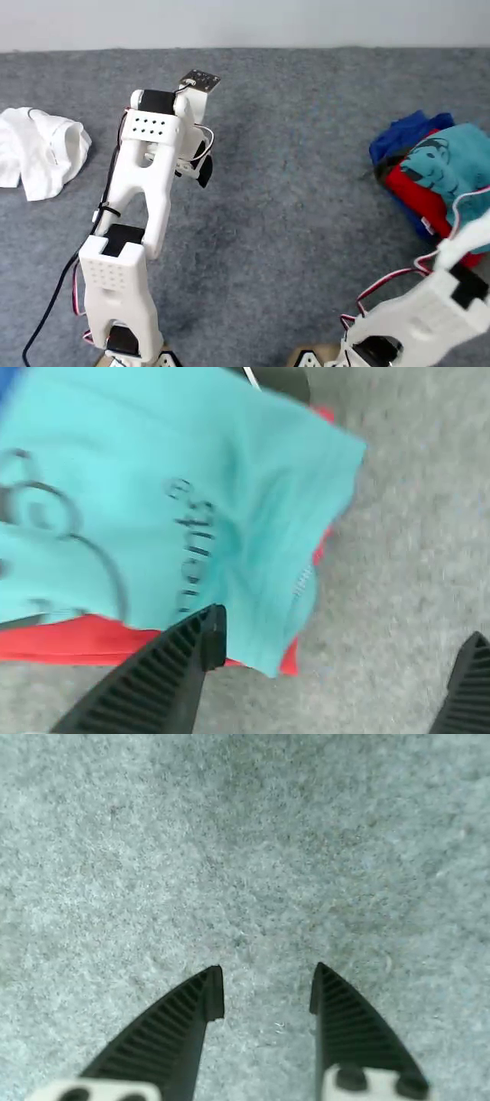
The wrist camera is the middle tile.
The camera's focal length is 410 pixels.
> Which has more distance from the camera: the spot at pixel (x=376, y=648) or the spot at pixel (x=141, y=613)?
spot at pixel (x=376, y=648)
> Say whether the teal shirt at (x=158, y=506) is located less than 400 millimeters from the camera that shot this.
Yes.
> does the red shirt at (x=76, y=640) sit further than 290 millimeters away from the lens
No.
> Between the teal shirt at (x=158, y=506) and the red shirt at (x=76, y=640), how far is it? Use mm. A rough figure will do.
77
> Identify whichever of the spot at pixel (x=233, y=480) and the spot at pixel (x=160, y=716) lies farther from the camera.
spot at pixel (x=233, y=480)
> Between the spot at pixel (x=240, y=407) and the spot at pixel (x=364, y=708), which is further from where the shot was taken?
spot at pixel (x=364, y=708)
